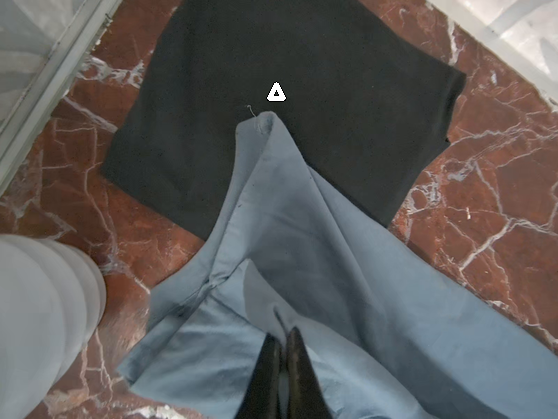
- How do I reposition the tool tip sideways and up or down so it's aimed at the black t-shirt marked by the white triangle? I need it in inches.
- The offset is 0.1 inches left and 3.2 inches up.
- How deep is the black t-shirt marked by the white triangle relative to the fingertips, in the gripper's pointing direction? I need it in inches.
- Around 6.3 inches to go.
